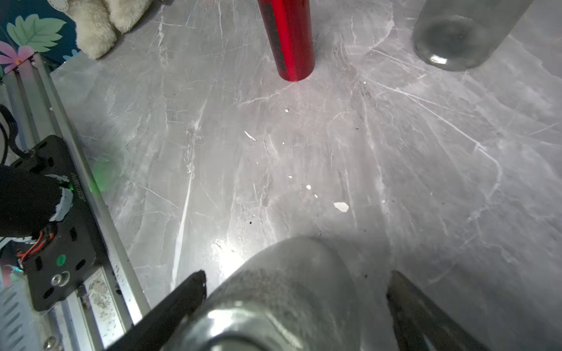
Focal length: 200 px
<question>sideways and vertical correction to aim the gripper at the red bottle at (285, 15)?</question>
<answer>You'd go 0.6 cm left and 12.7 cm up.</answer>
<question>9 cm forward along the gripper axis — would that still leave it short of the red bottle at (285, 15)? Yes or no?</question>
<answer>Yes</answer>
